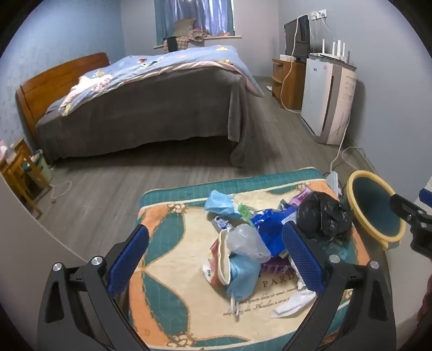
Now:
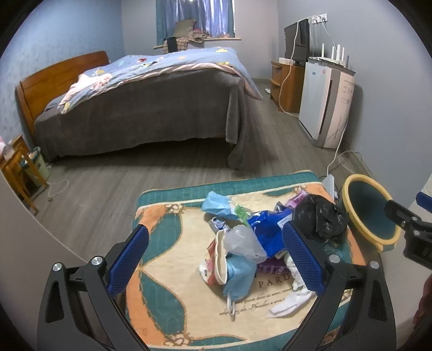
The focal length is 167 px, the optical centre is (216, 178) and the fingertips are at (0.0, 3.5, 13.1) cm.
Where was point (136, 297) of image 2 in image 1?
[138, 298]
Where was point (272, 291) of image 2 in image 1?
[276, 291]
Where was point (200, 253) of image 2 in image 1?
[201, 252]
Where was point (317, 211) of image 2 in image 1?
[321, 209]
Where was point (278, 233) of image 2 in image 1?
[280, 232]
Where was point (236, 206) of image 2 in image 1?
[240, 205]
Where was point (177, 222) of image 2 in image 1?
[180, 221]
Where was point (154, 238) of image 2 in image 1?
[156, 238]
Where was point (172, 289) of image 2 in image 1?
[174, 289]
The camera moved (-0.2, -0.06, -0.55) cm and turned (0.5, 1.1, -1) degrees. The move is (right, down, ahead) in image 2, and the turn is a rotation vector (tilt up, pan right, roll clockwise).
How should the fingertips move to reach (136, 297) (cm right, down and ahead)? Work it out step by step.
In image 1: (138, 298)
Lens distortion: too large to triangulate
Estimated depth ≈ 22.5 cm
Right of the camera ≈ -15.0 cm
Down from the camera ≈ 22.3 cm
Offset = (right, down, depth) - fingertips = (-15.0, 22.3, 22.5) - (0.0, 3.5, 13.1) = (-15.0, 18.8, 9.4) cm
Would the fingertips close on that exact spot? no
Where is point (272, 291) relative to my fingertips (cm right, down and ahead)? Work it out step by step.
In image 1: (276, 291)
Lens distortion: too large to triangulate
Estimated depth ≈ 23.6 cm
Right of the camera ≈ 10.0 cm
Down from the camera ≈ 20.4 cm
Offset = (right, down, depth) - fingertips = (10.0, 20.4, 23.6) - (0.0, 3.5, 13.1) = (10.0, 16.9, 10.5) cm
Would the fingertips close on that exact spot? no
